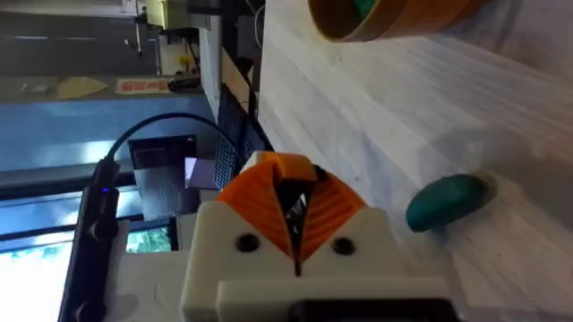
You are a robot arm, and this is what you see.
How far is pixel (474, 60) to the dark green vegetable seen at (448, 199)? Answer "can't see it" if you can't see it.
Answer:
108 millimetres
